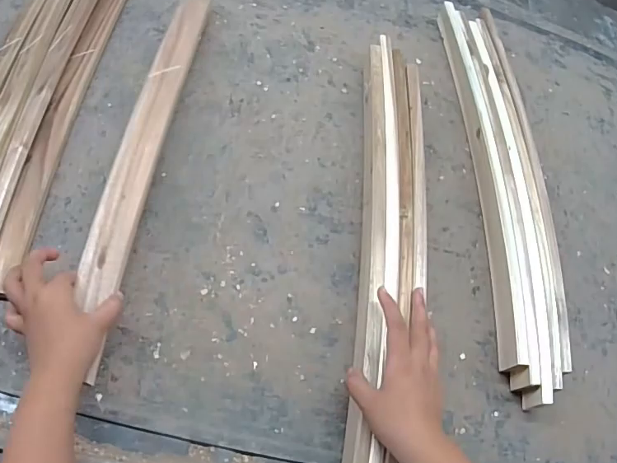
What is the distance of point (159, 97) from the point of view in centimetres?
62.5

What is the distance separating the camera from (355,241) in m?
0.61

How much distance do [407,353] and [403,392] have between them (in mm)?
37

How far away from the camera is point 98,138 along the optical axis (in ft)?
2.09

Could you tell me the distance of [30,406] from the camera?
37.1 centimetres

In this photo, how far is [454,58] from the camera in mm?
755

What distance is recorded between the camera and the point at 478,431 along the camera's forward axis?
0.53 m

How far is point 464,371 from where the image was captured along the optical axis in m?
0.56

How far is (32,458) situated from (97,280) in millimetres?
207

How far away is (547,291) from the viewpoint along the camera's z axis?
57.0 centimetres

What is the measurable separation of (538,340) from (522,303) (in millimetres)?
47

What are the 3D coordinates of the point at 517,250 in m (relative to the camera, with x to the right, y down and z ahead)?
(0.258, 0.012, 0.587)

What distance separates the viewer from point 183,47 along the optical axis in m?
0.68

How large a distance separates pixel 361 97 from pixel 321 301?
0.32 meters

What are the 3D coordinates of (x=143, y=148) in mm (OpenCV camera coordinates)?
(-192, -104, 582)

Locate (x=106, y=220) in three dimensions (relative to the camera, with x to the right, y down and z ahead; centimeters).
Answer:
(-22.2, -1.7, 53.3)
